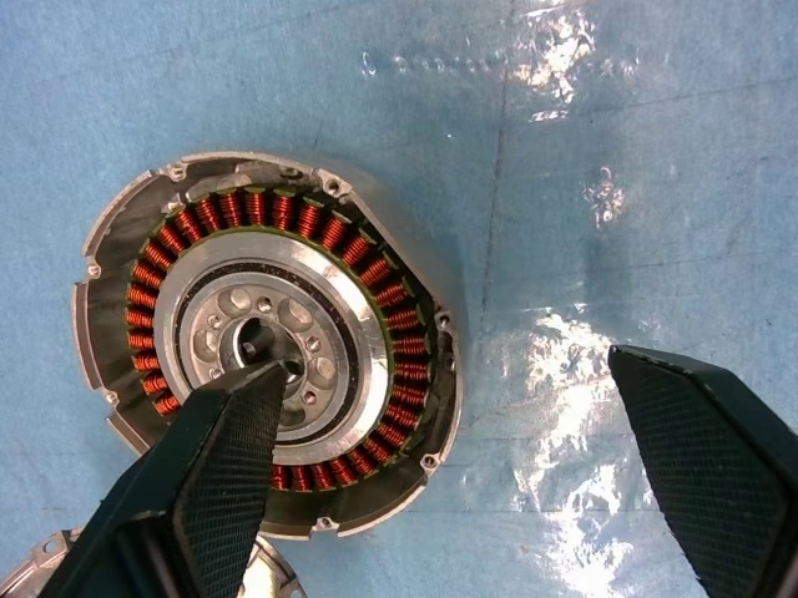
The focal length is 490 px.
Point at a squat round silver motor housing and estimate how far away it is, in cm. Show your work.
Location: (253, 292)
Edges: (100, 218), (452, 441)
Span in the image = √((452 - 100)² + (441 - 218)²) = 417 px
Real span ≈ 9.2 cm
Depth = focal length × real span / span in the image = 490 × 9.2 / 417 = 10.8 cm
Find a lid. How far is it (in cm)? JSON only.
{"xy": [269, 576], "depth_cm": 12.2}
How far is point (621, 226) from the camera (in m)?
0.11
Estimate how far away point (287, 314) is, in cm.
10.9
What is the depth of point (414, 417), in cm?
11.3
